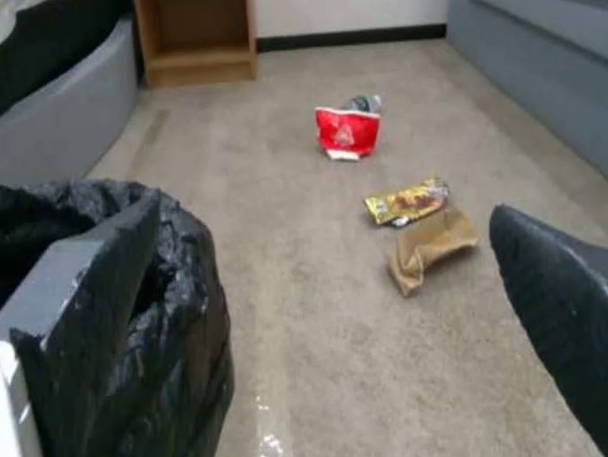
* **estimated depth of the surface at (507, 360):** 61.2 cm
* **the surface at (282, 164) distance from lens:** 107.3 cm
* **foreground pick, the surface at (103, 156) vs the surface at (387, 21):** The surface at (103, 156)
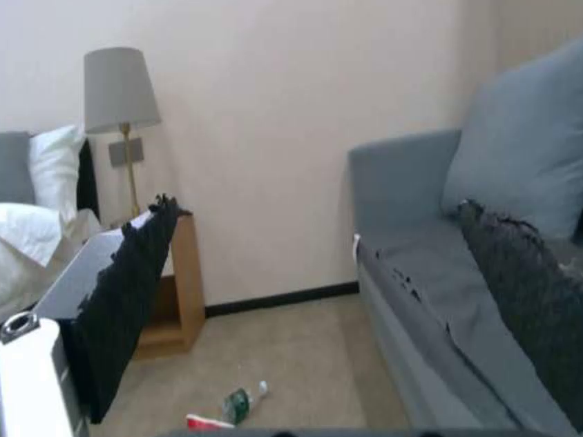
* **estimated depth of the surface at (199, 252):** 177.1 cm
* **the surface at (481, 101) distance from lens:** 135.0 cm
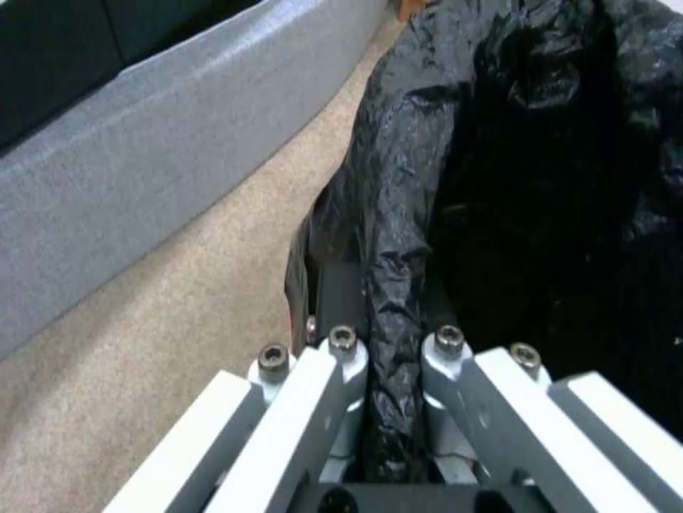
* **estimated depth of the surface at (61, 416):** 38.8 cm
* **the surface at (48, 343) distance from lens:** 42.1 cm
